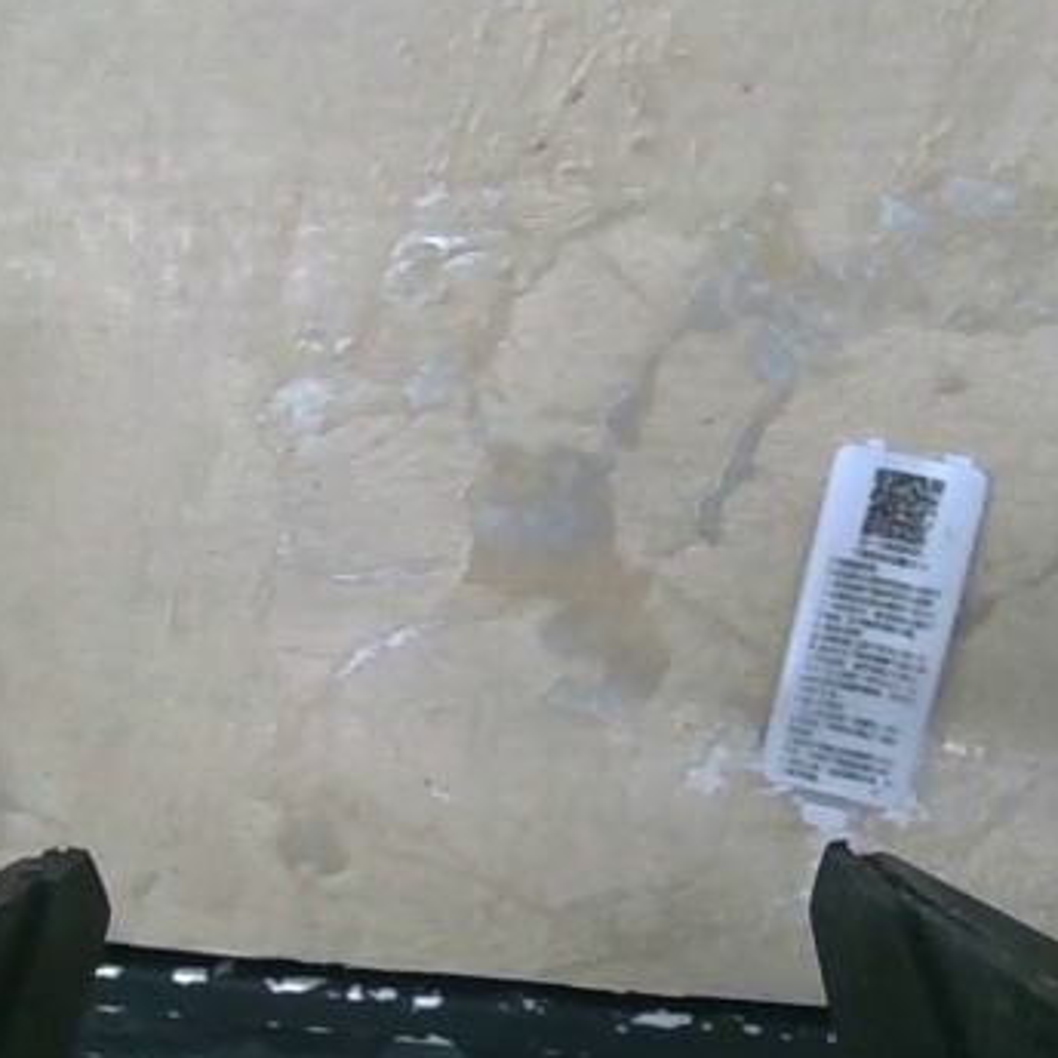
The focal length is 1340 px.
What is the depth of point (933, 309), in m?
0.203
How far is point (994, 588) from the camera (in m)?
0.212
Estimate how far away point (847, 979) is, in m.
0.145
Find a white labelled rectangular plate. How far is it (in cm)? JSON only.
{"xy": [884, 625], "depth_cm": 21.4}
